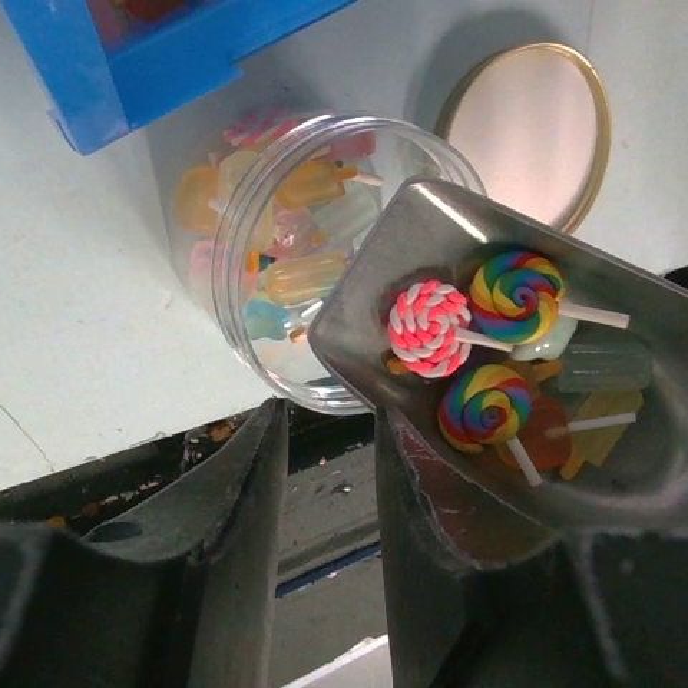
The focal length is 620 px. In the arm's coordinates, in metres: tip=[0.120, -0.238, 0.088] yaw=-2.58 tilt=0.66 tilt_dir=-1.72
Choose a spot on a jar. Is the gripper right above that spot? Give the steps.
Jar: at (321, 182)
Going straight down, the gripper lands at: (222, 314)
Gap right in the image ≈ 0.031 m
Gap up in the image ≈ 0.045 m
Image right, in the arm's axes = (cos(yaw), sin(yaw)) = (cos(-2.58), sin(-2.58)) = (-0.846, -0.533)
Image up, in the arm's axes = (-sin(yaw), cos(yaw)) = (0.533, -0.846)
Move = gap right · image right + gap up · image up = 0.031 · (-0.846, -0.533) + 0.045 · (0.533, -0.846) = (-0.002, -0.055) m
Goal = tip + move = (0.120, -0.238) + (-0.002, -0.055) = (0.118, -0.293) m
Distance to move = √((-0.002)² + (-0.055)²) = 0.055 m
Lined up (within 0.02 m)? 0.055 ≥ 0.02, so no
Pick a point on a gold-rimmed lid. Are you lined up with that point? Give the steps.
Gold-rimmed lid: at (523, 121)
Going straight down, the gripper lands at: (222, 314)
Gap right in the image ≈ 0.126 m
Gap up in the image ≈ 0.061 m
Image right, in the arm's axes = (cos(yaw), sin(yaw)) = (cos(-2.58), sin(-2.58)) = (-0.846, -0.533)
Image up, in the arm's axes = (-sin(yaw), cos(yaw)) = (0.533, -0.846)
Move = gap right · image right + gap up · image up = 0.126 · (-0.846, -0.533) + 0.061 · (0.533, -0.846) = (-0.074, -0.119) m
Goal = tip + move = (0.120, -0.238) + (-0.074, -0.119) = (0.046, -0.357) m
Distance to move = √((-0.074)² + (-0.119)²) = 0.140 m
Lined up (within 0.02 m)? 0.140 ≥ 0.02, so no
